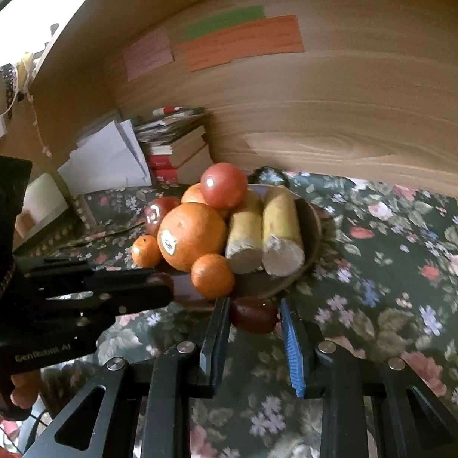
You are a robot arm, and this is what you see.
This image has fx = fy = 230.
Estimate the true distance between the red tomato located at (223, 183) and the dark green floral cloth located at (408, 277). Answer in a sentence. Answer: The red tomato located at (223, 183) and the dark green floral cloth located at (408, 277) are 19.3 cm apart.
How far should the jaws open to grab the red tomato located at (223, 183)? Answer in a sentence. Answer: The real width of the red tomato located at (223, 183) is roughly 4.4 cm.
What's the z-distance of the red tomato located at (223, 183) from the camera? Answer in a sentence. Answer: The image puts the red tomato located at (223, 183) at a depth of 20.4 cm.
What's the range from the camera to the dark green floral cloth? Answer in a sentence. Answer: Seen from the camera, the dark green floral cloth lies at a depth of 17.9 cm.
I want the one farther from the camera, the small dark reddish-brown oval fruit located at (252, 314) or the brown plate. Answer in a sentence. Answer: Measured from the camera, the farther of the small dark reddish-brown oval fruit located at (252, 314) and the brown plate is the brown plate.
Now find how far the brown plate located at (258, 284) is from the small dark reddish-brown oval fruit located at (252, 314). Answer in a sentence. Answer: The Euclidean distance from the small dark reddish-brown oval fruit located at (252, 314) to the brown plate located at (258, 284) measures 7.7 cm.
